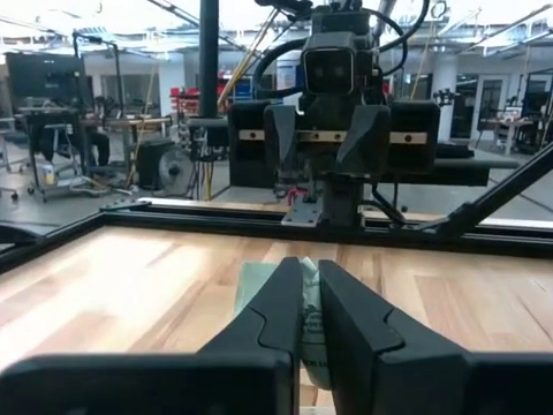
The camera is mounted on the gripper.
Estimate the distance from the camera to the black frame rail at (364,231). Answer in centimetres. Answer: 51.2
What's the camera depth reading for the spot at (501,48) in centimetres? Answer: 414.8
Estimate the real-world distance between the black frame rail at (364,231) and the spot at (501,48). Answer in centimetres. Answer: 471.1
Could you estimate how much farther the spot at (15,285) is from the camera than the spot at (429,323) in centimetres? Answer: 5.9
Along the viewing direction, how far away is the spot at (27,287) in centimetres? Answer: 39.0
